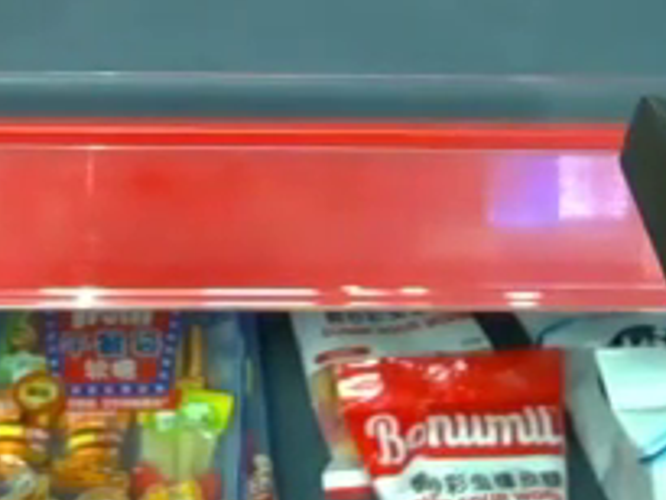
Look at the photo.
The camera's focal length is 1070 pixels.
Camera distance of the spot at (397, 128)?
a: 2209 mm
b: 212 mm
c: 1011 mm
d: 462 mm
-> b
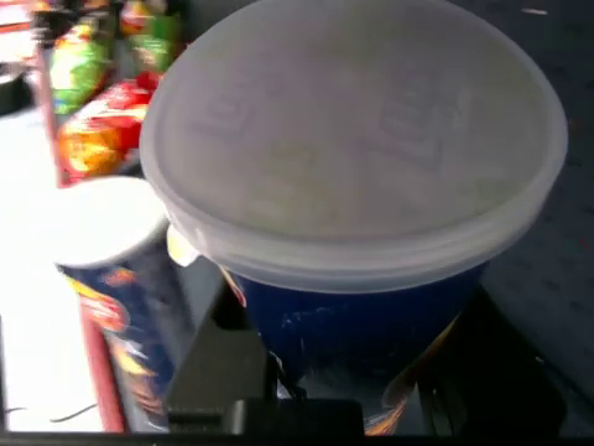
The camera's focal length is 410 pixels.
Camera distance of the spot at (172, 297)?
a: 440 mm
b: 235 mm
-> b
